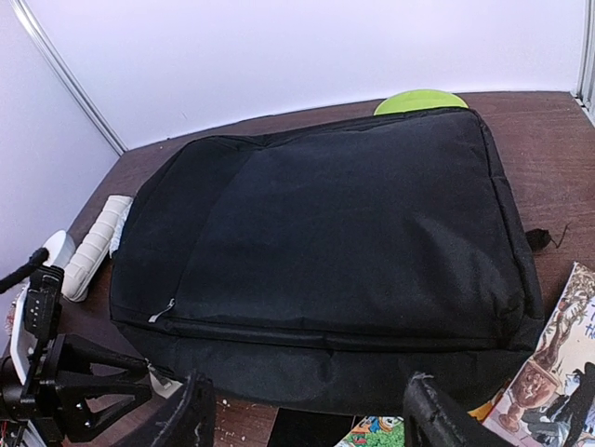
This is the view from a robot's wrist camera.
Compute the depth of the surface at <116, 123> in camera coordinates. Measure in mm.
Somewhere near 790 mm.

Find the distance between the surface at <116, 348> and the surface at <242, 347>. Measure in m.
Roughly 0.274 m.

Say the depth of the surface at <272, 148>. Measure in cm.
37.6 cm or so.

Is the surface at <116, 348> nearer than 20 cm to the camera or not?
No.

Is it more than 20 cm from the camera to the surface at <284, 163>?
Yes.

